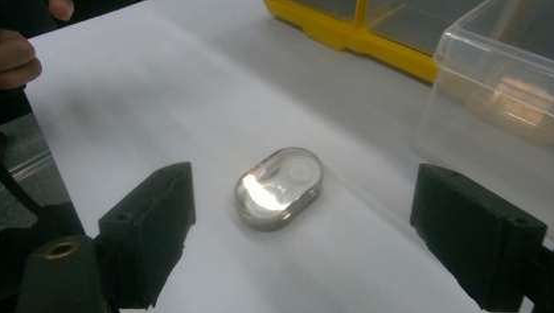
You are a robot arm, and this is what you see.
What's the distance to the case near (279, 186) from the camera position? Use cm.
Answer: around 18.2 centimetres
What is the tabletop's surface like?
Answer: Plain and smooth
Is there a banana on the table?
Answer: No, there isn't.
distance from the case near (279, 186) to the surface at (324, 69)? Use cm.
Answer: around 15.6 centimetres
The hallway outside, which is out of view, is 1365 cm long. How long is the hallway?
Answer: The hallway is 1365 cm long.
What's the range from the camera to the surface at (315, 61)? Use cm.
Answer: around 29.7 centimetres
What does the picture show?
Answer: A small, shiny silver oval object lies on a white table between two dark gripper fingers, with a clear plastic container and something yellow-framed behind it and part of a person's hand at the upper left.
